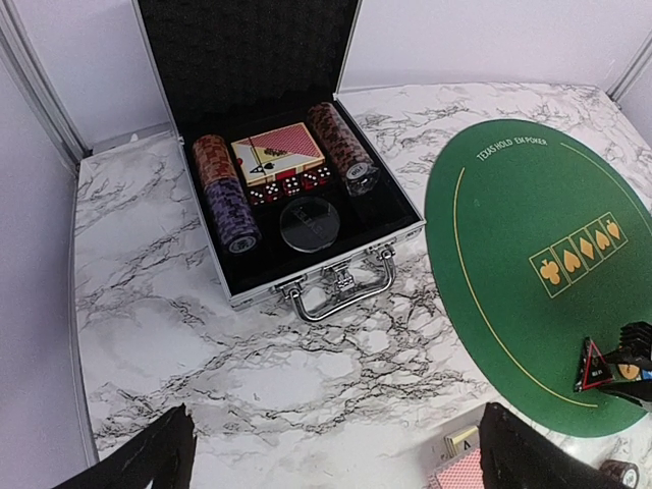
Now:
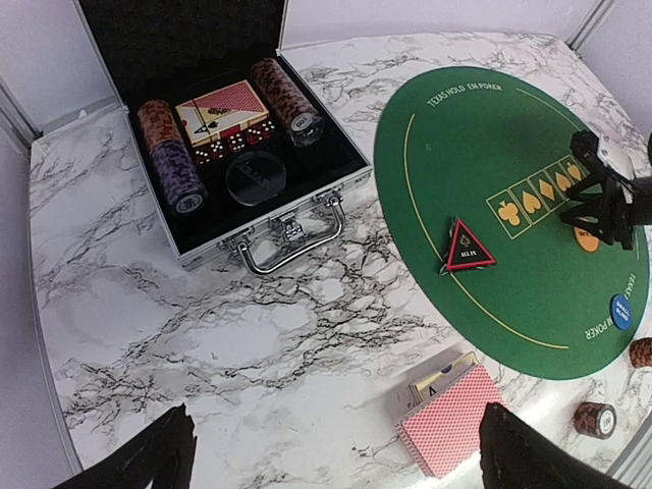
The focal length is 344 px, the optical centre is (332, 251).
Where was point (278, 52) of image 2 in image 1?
[335, 96]
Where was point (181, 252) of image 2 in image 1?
[233, 293]
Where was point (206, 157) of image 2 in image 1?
[260, 198]
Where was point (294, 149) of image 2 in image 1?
[349, 197]
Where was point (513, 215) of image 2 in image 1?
[554, 274]
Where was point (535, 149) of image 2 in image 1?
[577, 206]
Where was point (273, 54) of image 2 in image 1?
[330, 98]
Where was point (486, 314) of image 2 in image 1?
[522, 371]
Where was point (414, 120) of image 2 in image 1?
[463, 174]
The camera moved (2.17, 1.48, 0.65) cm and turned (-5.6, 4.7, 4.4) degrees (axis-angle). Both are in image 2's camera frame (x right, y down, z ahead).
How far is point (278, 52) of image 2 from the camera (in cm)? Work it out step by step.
Same point in image 1: (335, 96)
Lens distortion: too large to triangulate
Estimated depth ≈ 37.6 cm
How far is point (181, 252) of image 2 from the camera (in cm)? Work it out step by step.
Same point in image 1: (233, 293)
Lens distortion: too large to triangulate
Estimated depth ≈ 27.5 cm
